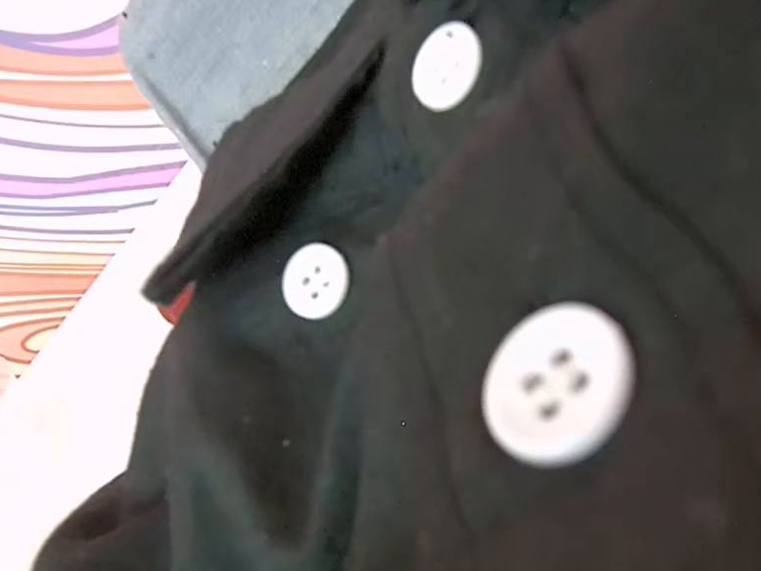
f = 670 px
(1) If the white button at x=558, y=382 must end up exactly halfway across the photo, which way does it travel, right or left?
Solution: left
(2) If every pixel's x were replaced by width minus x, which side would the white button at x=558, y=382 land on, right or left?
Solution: left
